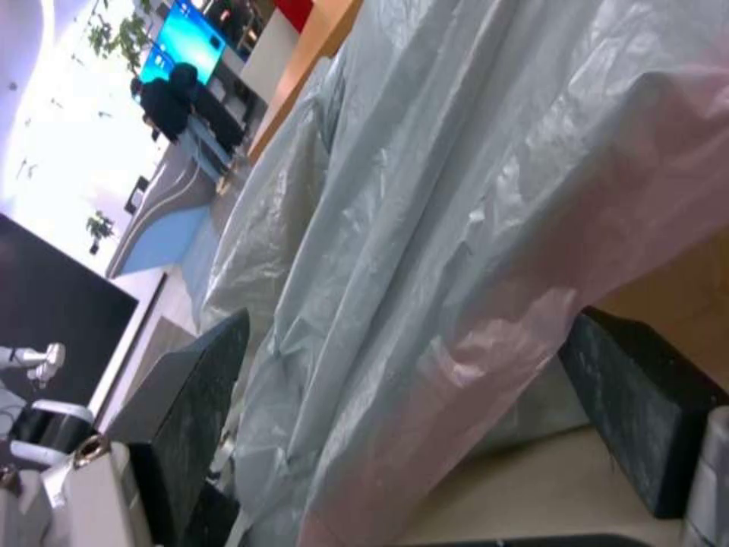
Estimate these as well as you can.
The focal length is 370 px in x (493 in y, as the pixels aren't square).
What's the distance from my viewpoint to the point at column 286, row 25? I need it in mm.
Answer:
1014 millimeters
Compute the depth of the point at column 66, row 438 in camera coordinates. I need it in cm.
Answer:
200.1 centimeters
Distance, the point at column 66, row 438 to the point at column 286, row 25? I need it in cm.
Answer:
209.7 centimeters
